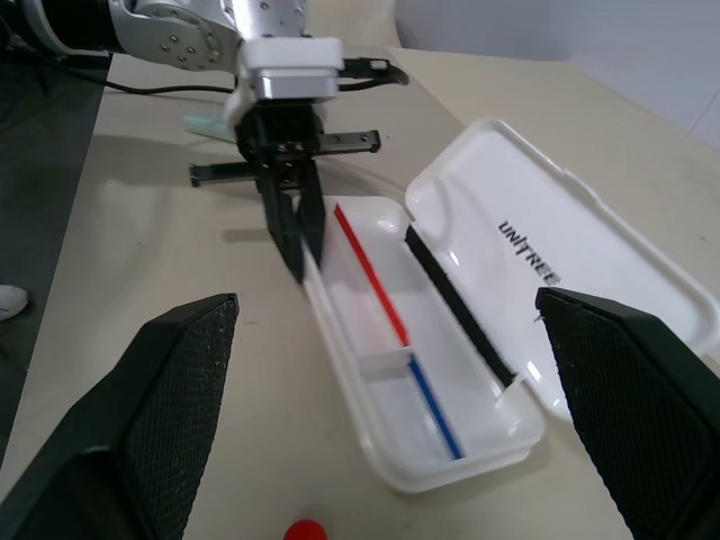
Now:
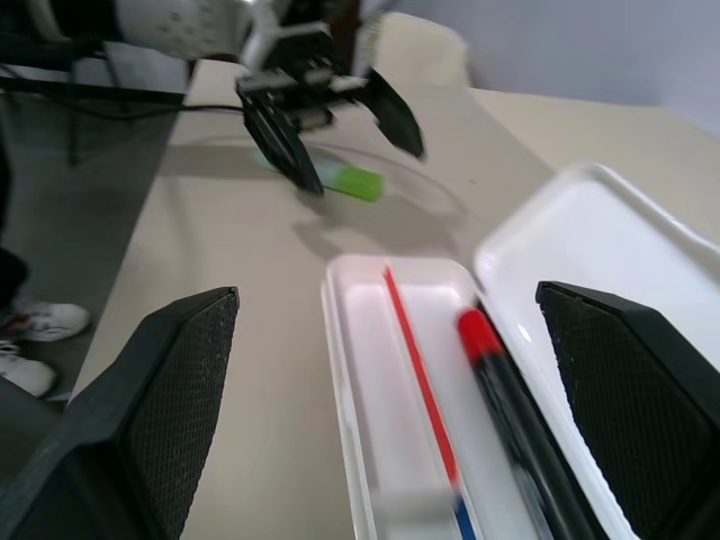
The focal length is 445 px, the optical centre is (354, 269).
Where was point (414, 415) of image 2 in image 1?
[367, 313]
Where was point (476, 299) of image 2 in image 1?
[408, 226]
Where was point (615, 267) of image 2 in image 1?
[509, 188]
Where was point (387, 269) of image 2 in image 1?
[337, 207]
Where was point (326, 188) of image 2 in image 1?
hidden
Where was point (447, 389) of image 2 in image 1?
[390, 293]
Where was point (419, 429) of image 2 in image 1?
[371, 322]
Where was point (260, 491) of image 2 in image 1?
[256, 369]
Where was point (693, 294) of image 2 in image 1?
[558, 201]
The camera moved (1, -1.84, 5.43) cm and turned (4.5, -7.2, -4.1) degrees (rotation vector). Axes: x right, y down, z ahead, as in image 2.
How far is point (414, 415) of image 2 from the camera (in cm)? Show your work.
In image 1: (367, 313)
Lens distortion: small
Corrected for the turn = (367, 313) rotated by (-4.5, 7.2, 4.1) degrees = (419, 352)
Shift in y = 352 - 415 = -63 px
Pixels from centre = 352 - 269 = 83 px
Depth = (focal length * move down - pixels from centre * move ahead) / shift = (445 * (-1.84) - 83 * 5.43) / (-63) = (-818.8 - 450.69) / (-63) = -1269.49 / (-63) = 20.2 cm
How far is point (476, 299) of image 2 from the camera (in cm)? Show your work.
In image 1: (408, 226)
Lens distortion: small
Corrected for the turn = (408, 226) rotated by (-4.5, 7.2, 4.1) degrees = (467, 267)
Shift in y = 267 - 299 = -32 px
Pixels from centre = 267 - 269 = -2 px
Depth = (focal length * move down - pixels from centre * move ahead) / shift = (445 * (-1.84) - (-2) * 5.43) / (-32) = (-818.8 - (-10.86)) / (-32) = -807.94 / (-32) = 25.2 cm
